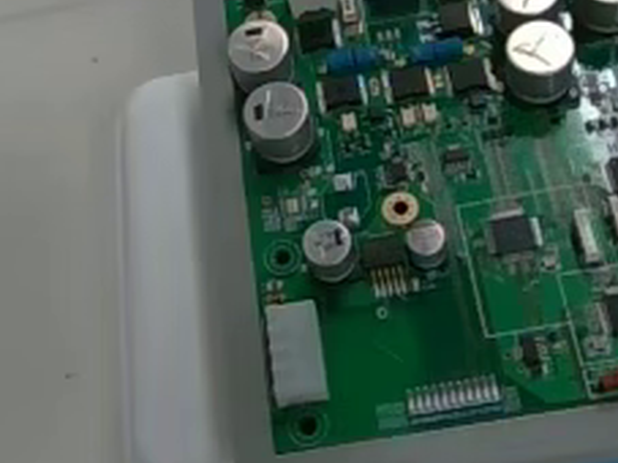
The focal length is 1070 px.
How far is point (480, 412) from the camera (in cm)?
25.2
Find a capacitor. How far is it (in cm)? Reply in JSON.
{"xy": [534, 61], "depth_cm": 28.1}
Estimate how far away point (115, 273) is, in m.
0.442
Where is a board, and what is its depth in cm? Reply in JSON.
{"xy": [575, 300], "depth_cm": 26.2}
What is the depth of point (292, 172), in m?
0.295
